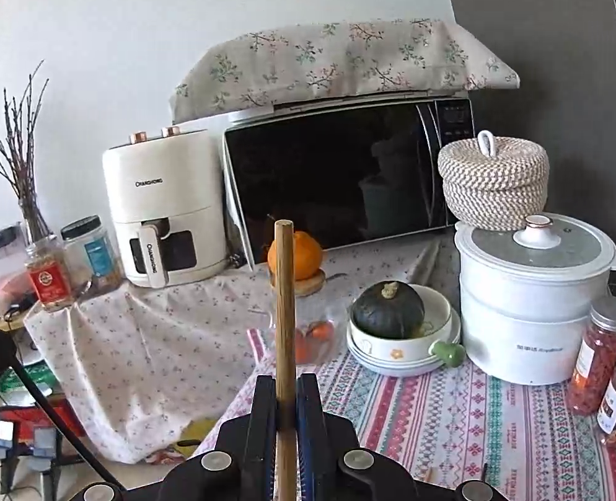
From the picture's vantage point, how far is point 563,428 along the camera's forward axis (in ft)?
1.148

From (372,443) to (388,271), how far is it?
0.389 meters

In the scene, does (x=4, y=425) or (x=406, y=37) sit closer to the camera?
(x=406, y=37)

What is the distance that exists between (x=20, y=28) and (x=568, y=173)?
1.339m

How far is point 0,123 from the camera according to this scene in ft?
2.429

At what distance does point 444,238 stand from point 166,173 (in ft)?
1.781

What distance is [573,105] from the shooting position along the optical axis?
53.8 cm

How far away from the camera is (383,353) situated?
1.580 feet

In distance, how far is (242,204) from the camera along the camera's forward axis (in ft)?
2.036

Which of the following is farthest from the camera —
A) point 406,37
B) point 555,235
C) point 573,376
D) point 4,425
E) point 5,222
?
point 5,222

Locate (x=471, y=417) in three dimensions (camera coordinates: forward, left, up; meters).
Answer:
(0.409, -0.206, -0.201)

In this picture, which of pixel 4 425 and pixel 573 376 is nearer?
pixel 573 376

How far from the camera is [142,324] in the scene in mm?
705

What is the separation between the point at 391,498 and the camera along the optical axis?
6.1 centimetres

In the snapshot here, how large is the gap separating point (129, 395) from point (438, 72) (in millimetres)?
856

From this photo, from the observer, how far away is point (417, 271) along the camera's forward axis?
28.85 inches

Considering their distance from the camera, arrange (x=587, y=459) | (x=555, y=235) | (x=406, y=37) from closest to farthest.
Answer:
(x=587, y=459) → (x=555, y=235) → (x=406, y=37)

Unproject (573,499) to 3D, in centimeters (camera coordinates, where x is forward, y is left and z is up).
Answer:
(26.0, -28.3, -24.6)

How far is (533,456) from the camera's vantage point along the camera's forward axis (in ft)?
1.083

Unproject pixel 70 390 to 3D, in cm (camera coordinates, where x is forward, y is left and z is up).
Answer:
(70.3, 53.8, -30.7)

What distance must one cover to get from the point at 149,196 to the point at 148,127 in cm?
30.6

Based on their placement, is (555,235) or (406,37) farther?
(406,37)

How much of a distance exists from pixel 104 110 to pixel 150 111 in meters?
0.122
